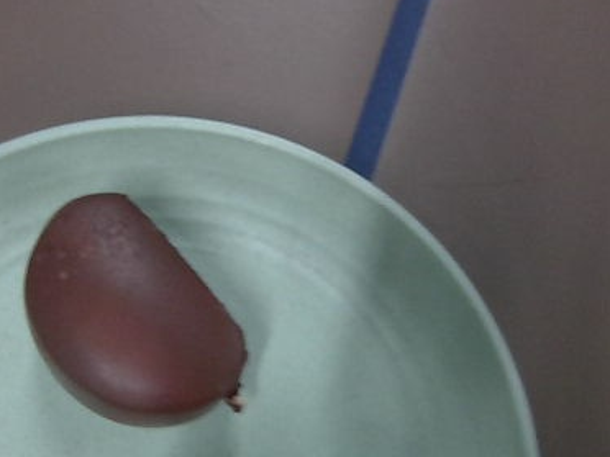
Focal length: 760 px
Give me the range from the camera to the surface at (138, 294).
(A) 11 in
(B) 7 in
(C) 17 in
B

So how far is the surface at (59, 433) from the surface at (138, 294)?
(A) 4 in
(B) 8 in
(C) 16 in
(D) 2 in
D

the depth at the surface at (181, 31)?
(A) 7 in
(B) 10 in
B

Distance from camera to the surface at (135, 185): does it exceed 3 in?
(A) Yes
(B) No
A

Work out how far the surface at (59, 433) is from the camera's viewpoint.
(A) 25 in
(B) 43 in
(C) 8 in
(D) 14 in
C

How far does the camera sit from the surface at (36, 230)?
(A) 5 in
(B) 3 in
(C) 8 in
C

